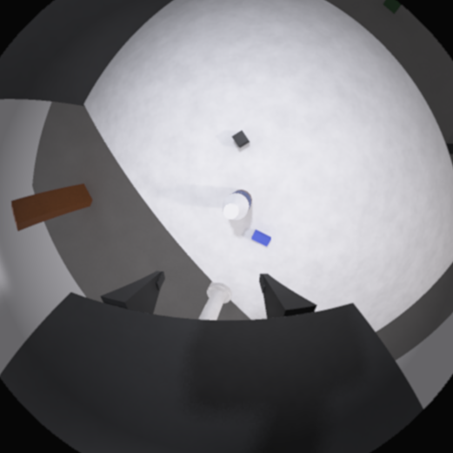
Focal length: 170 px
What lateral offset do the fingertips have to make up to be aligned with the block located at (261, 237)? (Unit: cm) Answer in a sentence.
Measured left/right from the fingertips, the block located at (261, 237) sits 11.0 centimeters to the right.
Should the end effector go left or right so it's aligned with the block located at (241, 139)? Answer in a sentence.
With the gripper as reference, the block located at (241, 139) sits to the right.
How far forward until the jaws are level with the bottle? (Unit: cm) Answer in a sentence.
The forward distance from the fingertips along the tool axis to the bottle is 25.9 centimeters.
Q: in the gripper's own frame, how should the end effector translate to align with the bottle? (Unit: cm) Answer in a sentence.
Along its own axes, the gripper should go toward the bottle by 3.5 centimeters to the right and 0.1 centimeters up.
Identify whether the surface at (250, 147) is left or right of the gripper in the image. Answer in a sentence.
To center on the surface at (250, 147), the arm must translate right.
